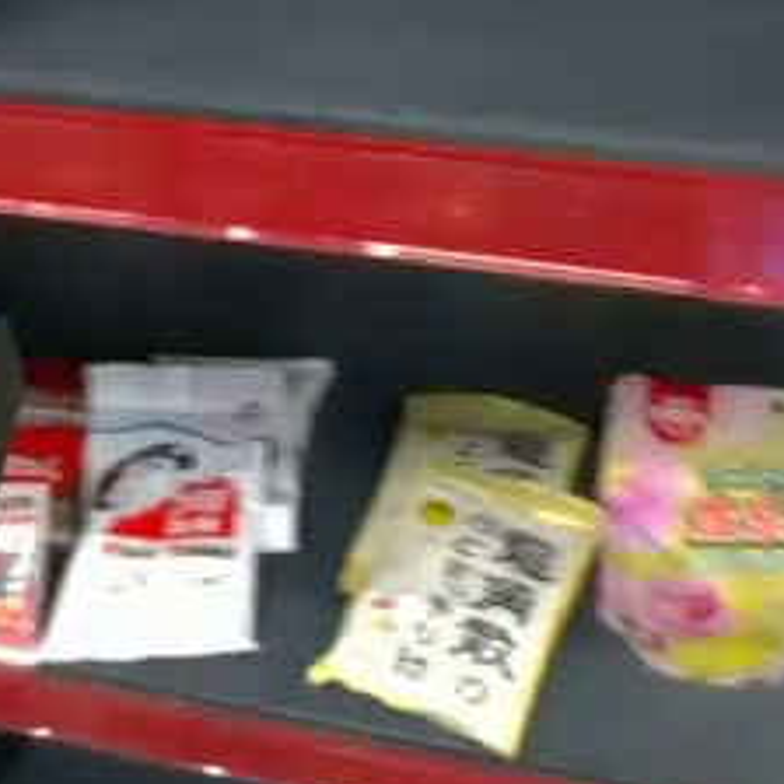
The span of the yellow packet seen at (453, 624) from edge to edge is 12 centimetres.
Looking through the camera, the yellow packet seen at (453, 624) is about 73 centimetres away.
